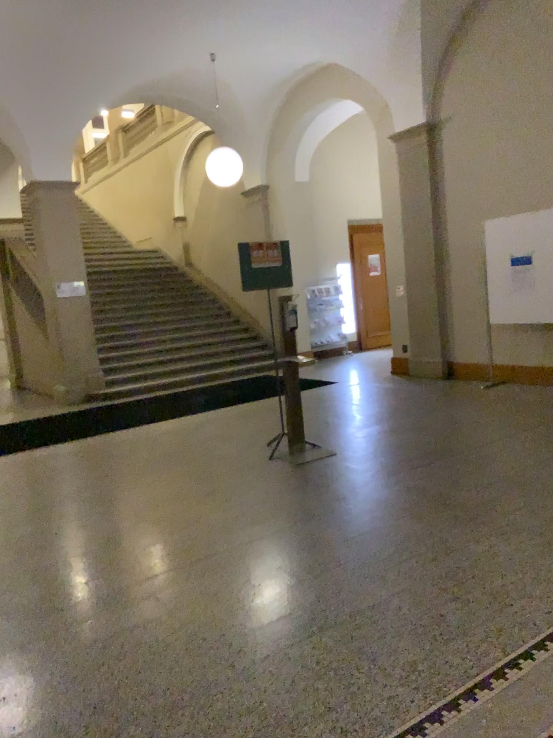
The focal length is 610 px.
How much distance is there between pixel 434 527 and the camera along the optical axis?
11.1ft

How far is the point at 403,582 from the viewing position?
281 centimetres

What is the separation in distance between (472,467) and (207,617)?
233 cm

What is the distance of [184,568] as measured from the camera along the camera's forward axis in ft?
10.4

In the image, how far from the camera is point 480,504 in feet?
11.9

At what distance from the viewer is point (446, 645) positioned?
2.29 meters

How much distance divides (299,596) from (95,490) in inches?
95.7

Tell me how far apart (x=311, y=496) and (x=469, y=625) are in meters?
1.78

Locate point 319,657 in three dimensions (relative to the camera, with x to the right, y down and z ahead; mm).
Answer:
(166, 1107, 2299)

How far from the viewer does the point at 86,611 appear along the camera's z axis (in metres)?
2.82

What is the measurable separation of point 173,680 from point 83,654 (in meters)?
0.46

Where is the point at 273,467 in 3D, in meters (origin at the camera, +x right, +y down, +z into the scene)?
(-0.01, 0.83, 4.83)

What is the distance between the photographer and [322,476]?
448 cm

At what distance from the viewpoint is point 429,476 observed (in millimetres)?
4215

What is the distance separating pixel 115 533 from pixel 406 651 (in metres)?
2.08

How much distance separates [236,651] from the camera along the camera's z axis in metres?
2.39

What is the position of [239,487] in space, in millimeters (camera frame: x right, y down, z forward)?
(-261, 909, 4430)
